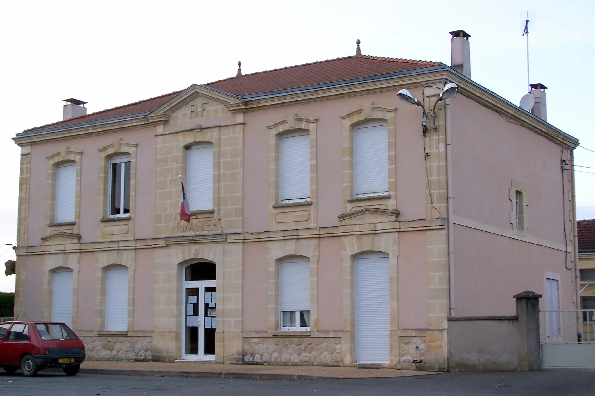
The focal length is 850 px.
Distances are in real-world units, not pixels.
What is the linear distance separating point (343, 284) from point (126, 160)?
26.5 ft

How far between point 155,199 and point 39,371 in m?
5.62

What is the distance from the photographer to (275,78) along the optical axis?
78.8 feet

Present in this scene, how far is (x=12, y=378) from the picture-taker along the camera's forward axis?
59.8 ft

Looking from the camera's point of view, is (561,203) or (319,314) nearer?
(319,314)

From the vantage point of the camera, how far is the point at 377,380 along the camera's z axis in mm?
16906

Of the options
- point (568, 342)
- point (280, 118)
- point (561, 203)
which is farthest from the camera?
point (561, 203)

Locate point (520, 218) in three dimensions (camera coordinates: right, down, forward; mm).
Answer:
(6111, 569, 23219)

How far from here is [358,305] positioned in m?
20.3

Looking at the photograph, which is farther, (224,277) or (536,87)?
(536,87)

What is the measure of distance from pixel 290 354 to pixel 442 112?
6.90m

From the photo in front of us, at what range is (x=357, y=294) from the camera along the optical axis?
20.4 meters

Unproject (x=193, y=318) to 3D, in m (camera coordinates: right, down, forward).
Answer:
(-2.80, 3.23, 22.78)

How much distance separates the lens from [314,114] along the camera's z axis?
841 inches

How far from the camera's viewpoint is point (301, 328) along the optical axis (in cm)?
2109

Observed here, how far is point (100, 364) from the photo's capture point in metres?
22.2

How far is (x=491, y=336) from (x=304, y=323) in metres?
4.95

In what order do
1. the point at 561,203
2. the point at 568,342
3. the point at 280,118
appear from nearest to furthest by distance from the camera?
the point at 568,342, the point at 280,118, the point at 561,203

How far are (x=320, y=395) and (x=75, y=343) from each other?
25.5 feet

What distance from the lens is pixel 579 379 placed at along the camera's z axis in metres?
15.9

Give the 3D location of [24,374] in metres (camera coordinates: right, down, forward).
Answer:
(-6.08, 3.94, 18.89)

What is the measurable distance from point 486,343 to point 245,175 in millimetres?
7721
